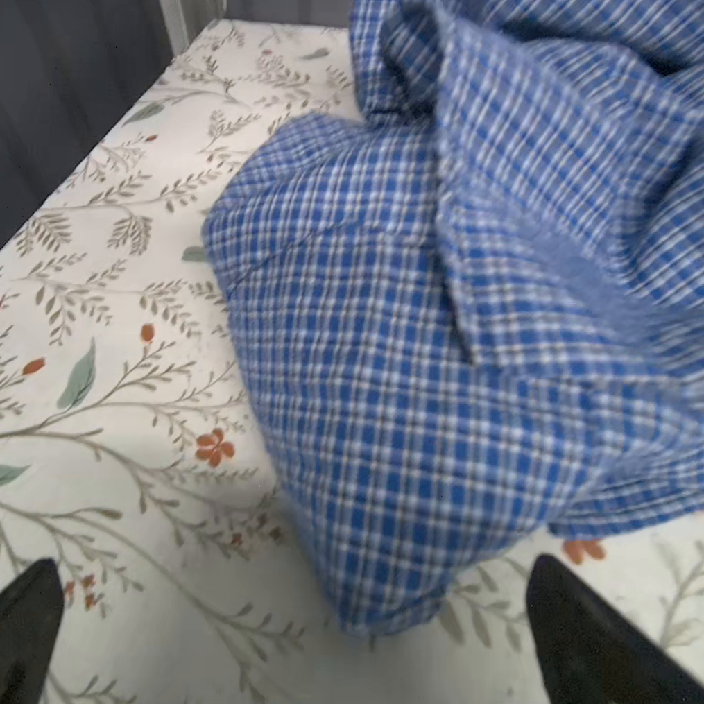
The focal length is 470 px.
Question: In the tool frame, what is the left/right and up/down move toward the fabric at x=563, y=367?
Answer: Right: 0.064 m and up: 0.029 m.

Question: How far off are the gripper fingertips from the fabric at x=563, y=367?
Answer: 0.076 m.

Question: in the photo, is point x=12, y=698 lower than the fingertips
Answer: Yes.

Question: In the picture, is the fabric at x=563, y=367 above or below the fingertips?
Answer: Above.

